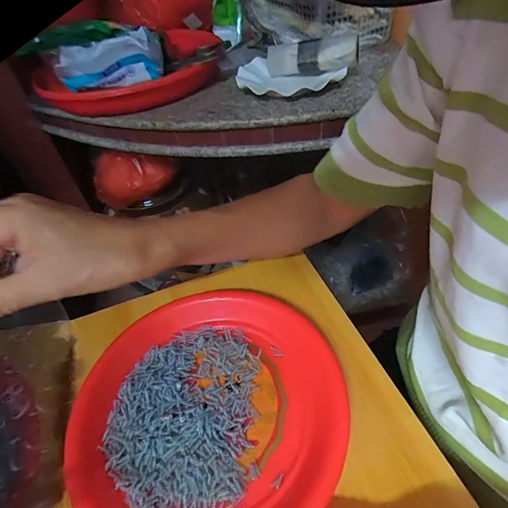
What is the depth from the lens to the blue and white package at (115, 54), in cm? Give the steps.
Opposite edges: (56, 75), (162, 47)
Real span across the view ≈ 16.4 cm
Apparent span = sqrt((162 - 56)^2 + (75 - 47)^2) = 110 px
Focal length ≈ 350 px
Depth = focal length * real span / apparent span = 350 * 16.4 / 110 = 52.2 cm
